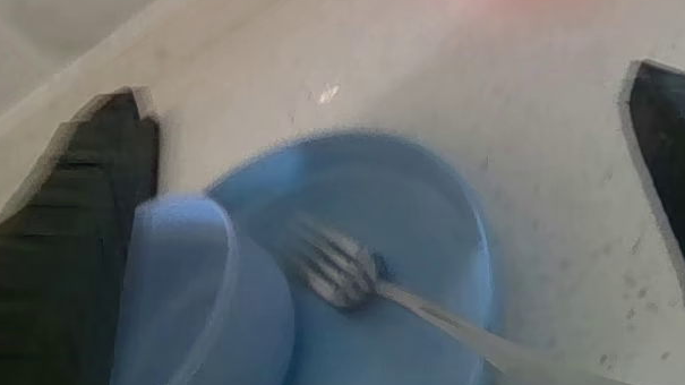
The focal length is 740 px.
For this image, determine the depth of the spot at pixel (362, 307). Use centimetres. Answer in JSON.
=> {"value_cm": 28.5}
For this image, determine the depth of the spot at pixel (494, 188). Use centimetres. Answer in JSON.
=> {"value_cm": 28.6}
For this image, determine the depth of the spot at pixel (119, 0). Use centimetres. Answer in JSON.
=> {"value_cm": 51.8}
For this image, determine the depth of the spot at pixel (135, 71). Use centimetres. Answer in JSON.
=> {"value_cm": 53.7}
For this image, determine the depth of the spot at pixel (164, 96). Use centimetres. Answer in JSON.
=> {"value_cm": 51.6}
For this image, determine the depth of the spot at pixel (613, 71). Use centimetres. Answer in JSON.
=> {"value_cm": 28.0}
